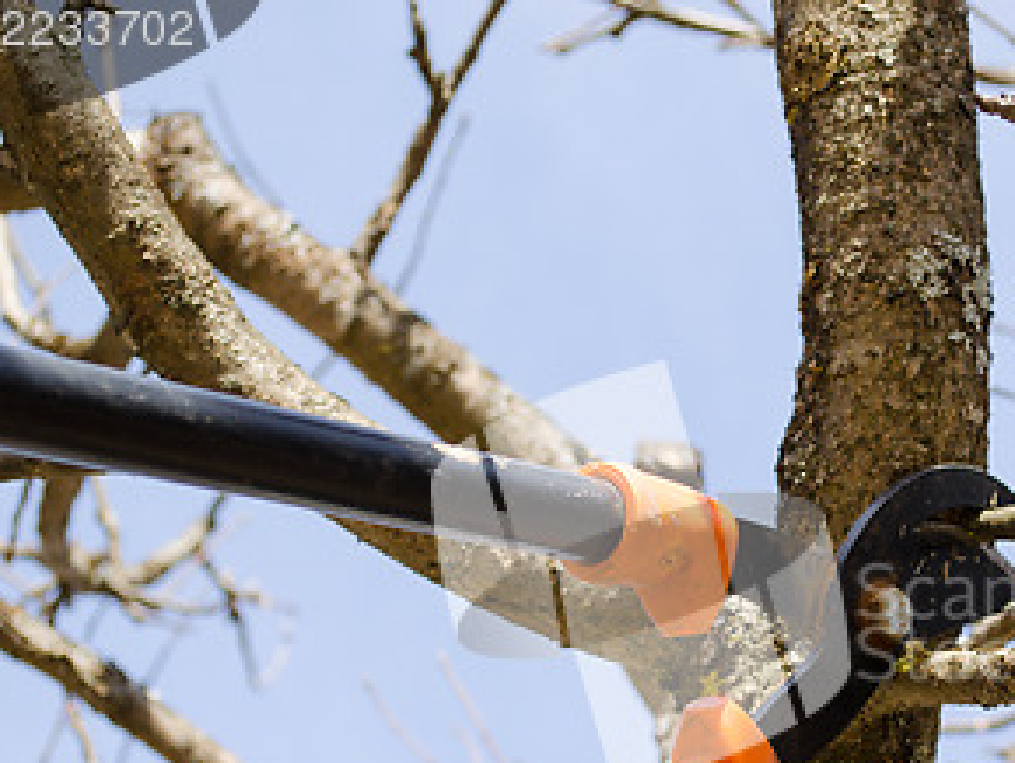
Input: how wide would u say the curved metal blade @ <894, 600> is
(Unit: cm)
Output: roughly 4.1 centimeters
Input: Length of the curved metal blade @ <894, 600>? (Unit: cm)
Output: roughly 11.2 centimeters
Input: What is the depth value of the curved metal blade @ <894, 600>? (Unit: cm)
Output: roughly 75.0 centimeters
